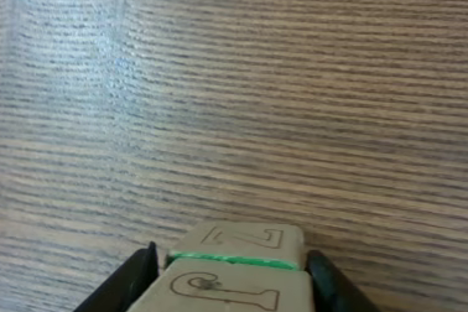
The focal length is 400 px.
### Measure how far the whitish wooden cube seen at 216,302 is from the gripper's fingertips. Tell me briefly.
Estimated at 1.0 in.

